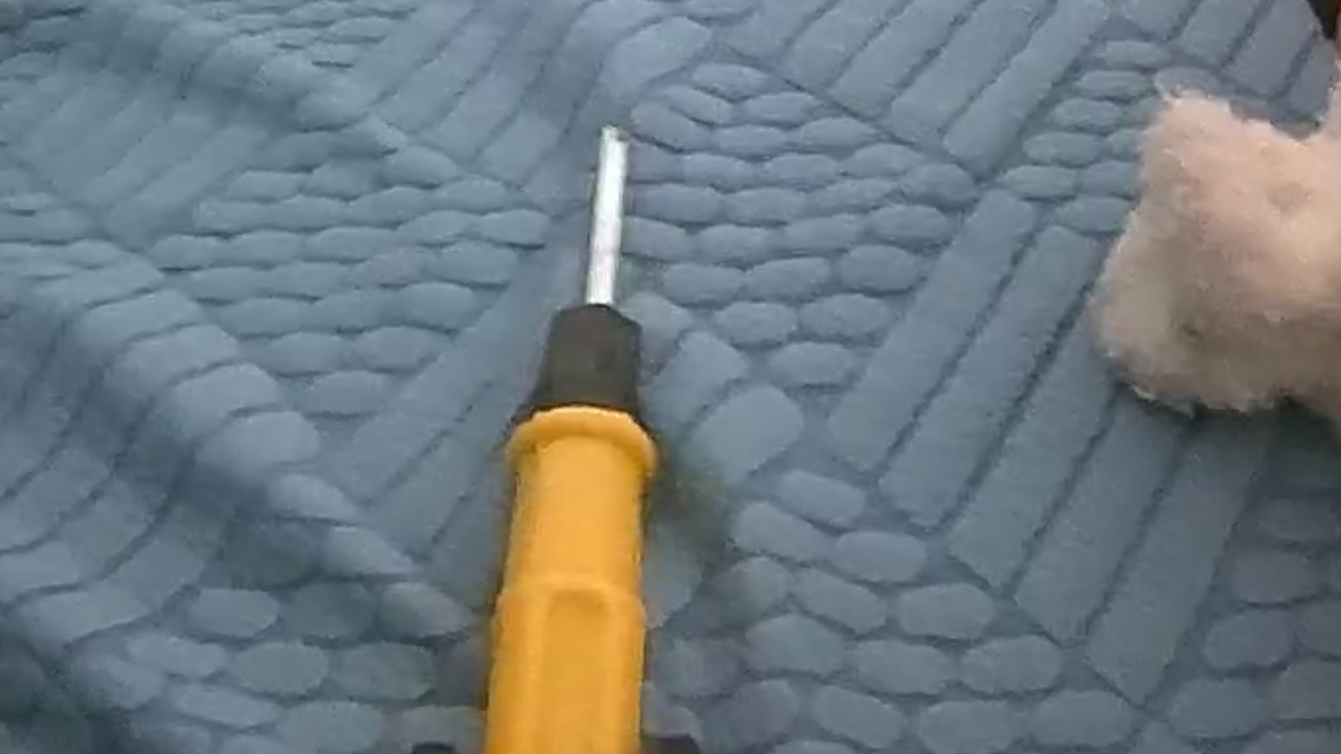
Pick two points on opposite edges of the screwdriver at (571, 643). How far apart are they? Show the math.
Actual size: about 1.6 cm
Edge pixels: (488, 637), (645, 649)
Size in the image = sqrt((645 - 488)^2 + (649 - 637)^2) = 157 px
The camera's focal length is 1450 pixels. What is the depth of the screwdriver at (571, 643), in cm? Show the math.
Distance from the camera = focal length * actual size / size in the image = 1450 * 1.6 / 157 = 14.8 cm
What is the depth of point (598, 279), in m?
0.23
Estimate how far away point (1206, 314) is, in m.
0.19
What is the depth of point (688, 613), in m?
0.20
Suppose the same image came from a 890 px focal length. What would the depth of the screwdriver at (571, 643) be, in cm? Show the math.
Distance from the camera = focal length * actual size / size in the image = 890 * 1.6 / 157 = 9.1 cm
